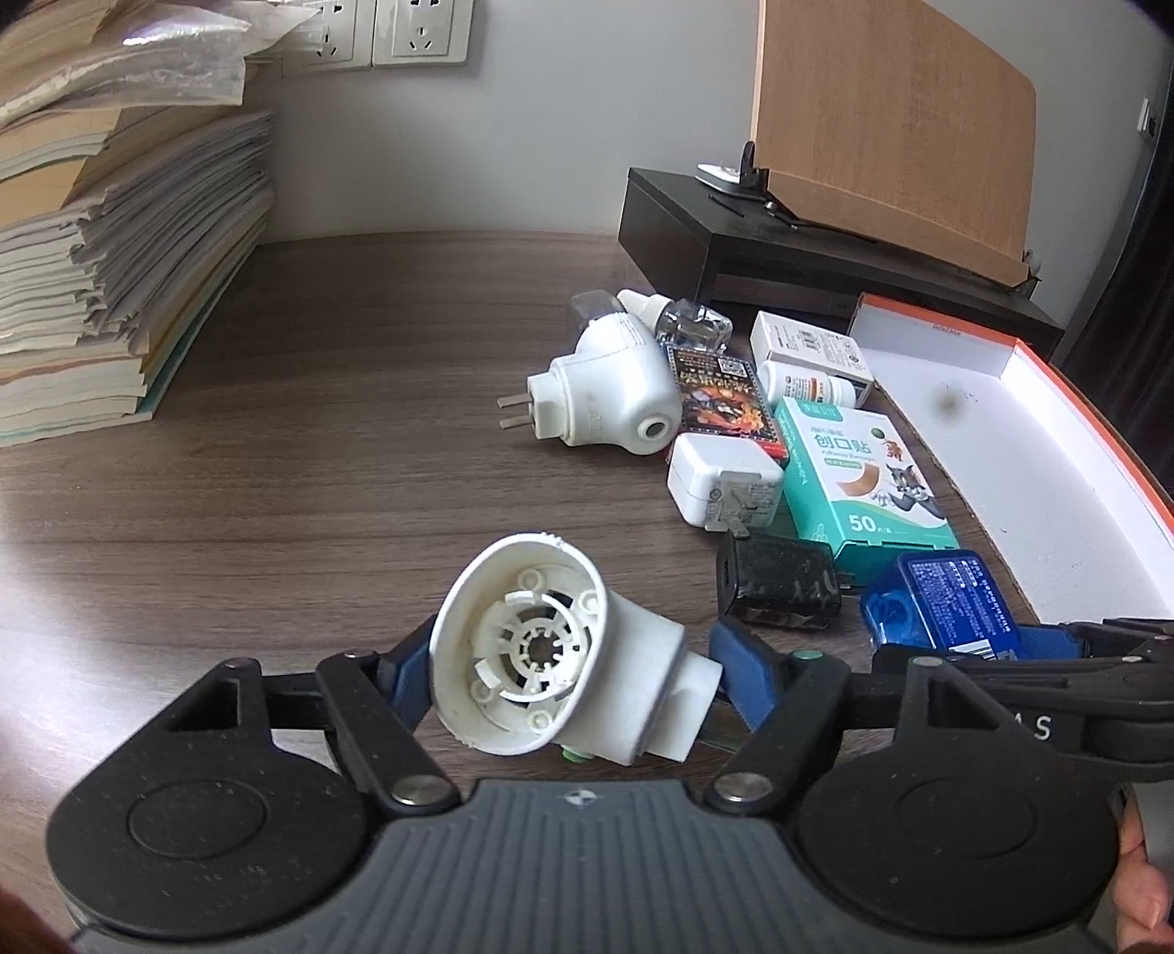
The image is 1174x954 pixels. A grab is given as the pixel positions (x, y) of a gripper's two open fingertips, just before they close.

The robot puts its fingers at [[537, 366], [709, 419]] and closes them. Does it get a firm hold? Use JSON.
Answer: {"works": true}

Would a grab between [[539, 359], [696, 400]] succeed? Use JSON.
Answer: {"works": true}

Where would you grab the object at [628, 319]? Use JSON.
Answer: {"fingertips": [[529, 368], [698, 397]]}

